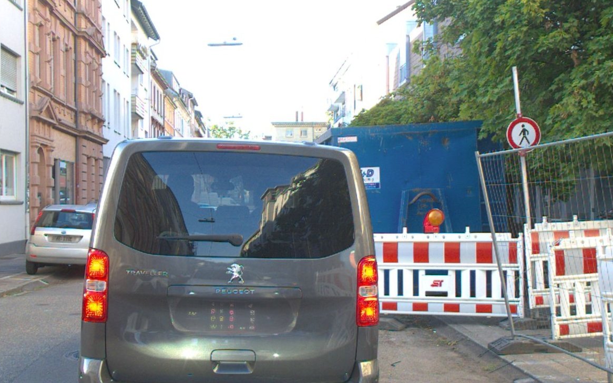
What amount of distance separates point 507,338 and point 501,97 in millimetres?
5061

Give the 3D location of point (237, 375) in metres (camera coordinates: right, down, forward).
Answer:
(-0.39, 1.00, 4.83)

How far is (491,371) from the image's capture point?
26.5 feet

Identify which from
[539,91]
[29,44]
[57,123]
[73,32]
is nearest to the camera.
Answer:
[539,91]

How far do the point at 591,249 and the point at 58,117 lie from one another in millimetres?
23096

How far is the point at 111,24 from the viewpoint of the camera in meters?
42.4

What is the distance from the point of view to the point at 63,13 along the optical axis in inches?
1234

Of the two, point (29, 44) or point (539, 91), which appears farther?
point (29, 44)

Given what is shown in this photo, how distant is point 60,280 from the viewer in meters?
17.7

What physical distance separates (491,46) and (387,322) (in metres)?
6.94

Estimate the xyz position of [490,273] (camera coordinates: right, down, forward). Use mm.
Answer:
(2717, 1152, 12527)

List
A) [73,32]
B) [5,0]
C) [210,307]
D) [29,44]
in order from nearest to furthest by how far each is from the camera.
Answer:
1. [210,307]
2. [5,0]
3. [29,44]
4. [73,32]

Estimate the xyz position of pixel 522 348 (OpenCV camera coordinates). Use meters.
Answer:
(2.19, 1.53, 8.64)

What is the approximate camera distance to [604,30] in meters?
11.3

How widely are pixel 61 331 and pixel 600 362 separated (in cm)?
613

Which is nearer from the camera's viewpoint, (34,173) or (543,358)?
(543,358)

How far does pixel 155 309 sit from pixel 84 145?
3009 centimetres

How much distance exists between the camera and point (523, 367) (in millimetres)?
8031

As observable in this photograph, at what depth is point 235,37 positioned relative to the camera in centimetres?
3273

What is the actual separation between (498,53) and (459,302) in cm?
311

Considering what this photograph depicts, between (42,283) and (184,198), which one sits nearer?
(184,198)

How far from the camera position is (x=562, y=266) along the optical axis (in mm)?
8703

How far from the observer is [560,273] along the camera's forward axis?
8441mm
